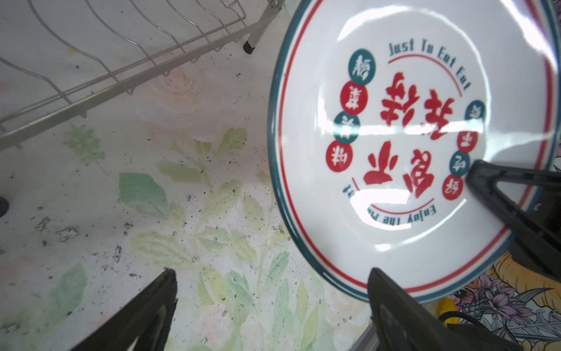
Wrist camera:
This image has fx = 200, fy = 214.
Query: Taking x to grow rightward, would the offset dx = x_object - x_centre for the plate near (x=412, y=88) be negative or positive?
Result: Positive.
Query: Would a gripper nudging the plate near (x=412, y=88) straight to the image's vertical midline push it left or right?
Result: Left.
